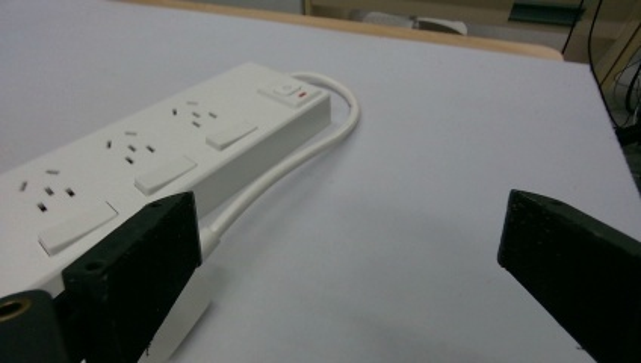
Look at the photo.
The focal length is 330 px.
Input: Range to the spot at [448, 111]?
Output: 25.2 centimeters
Input: Range to the spot at [623, 85]?
Output: 130.4 centimeters
Input: Range to the spot at [80, 198]?
Output: 15.6 centimeters
Input: Range to the spot at [292, 145]?
Output: 21.7 centimeters
Input: Range to the spot at [118, 62]?
Output: 32.2 centimeters
